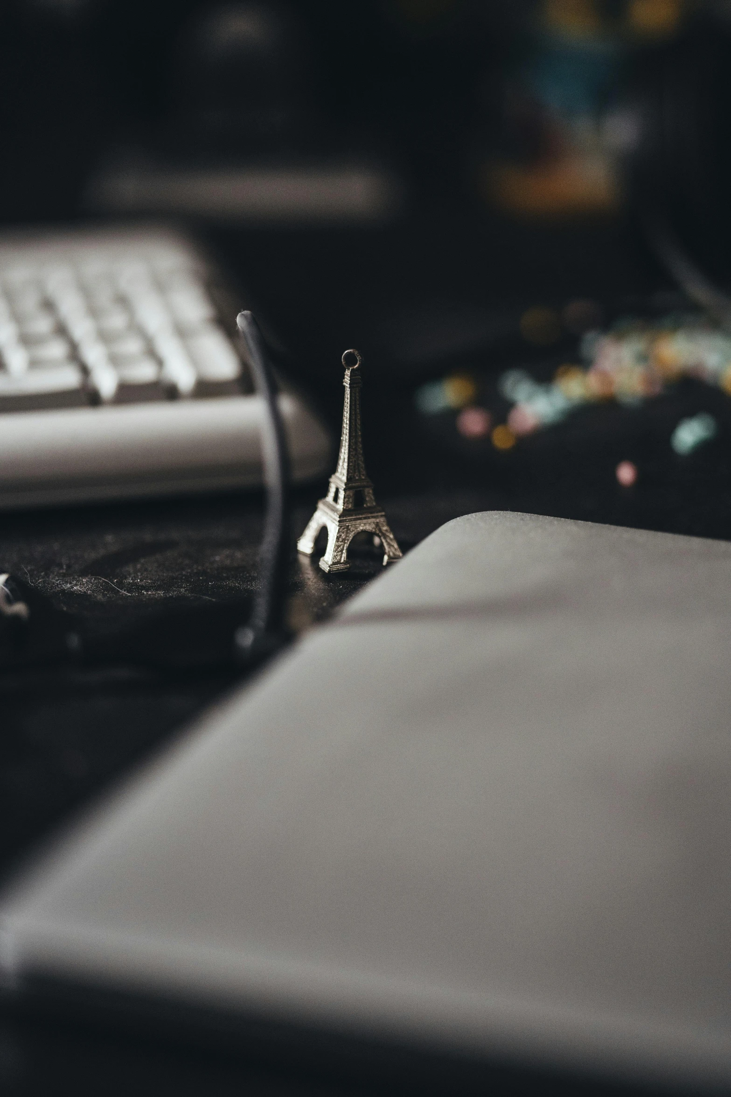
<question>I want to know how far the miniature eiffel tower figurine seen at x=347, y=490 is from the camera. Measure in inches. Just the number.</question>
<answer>12.6</answer>
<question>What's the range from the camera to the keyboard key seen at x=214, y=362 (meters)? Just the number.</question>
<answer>0.377</answer>
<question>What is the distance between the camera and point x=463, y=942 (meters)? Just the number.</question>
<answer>0.220</answer>
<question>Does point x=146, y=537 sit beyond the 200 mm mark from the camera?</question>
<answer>yes</answer>
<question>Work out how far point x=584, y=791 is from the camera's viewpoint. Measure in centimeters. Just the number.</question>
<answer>24.4</answer>
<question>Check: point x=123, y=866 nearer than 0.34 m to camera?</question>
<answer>yes</answer>
